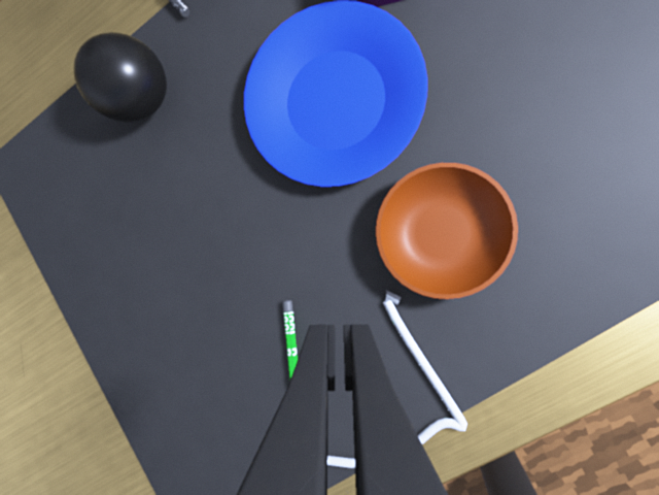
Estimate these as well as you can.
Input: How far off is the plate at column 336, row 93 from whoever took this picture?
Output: About 32 centimeters.
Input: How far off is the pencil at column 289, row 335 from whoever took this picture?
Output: About 32 centimeters.
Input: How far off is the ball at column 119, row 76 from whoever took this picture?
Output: About 30 centimeters.
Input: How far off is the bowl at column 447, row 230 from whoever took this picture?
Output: About 30 centimeters.
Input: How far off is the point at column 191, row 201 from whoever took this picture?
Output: About 35 centimeters.
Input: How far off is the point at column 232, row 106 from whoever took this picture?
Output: About 35 centimeters.
